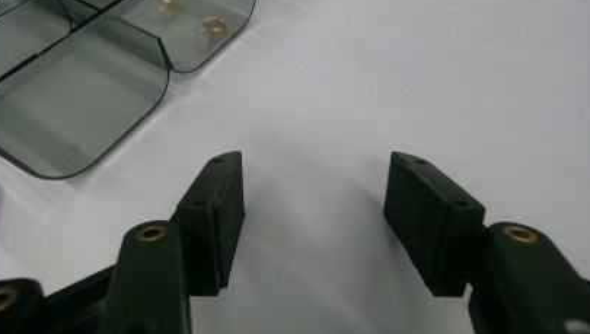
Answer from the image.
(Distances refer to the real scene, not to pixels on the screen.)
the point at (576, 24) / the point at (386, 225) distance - 15.6 cm
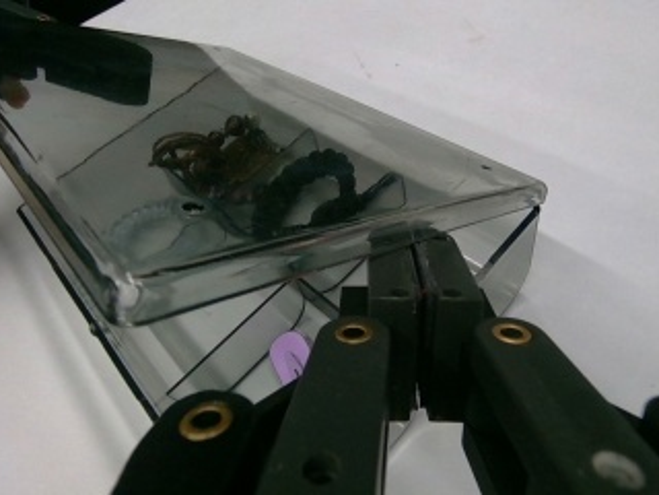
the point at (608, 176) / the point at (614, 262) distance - 4.6 cm
